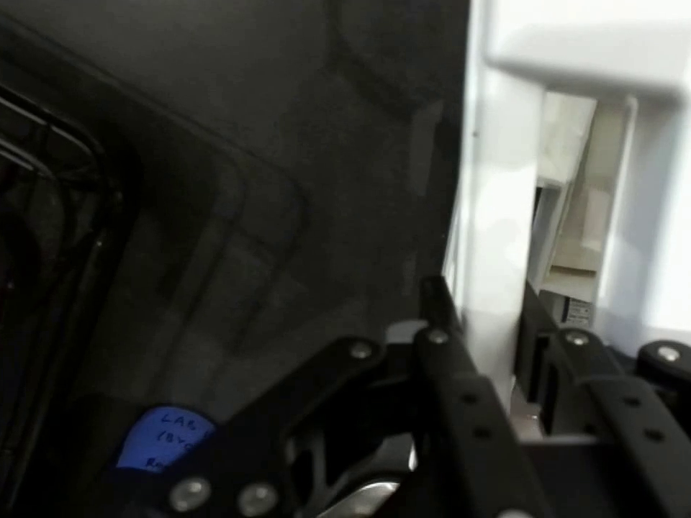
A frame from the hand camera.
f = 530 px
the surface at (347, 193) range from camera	26 cm.
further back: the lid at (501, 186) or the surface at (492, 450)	The lid at (501, 186).
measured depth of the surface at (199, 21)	24 cm.
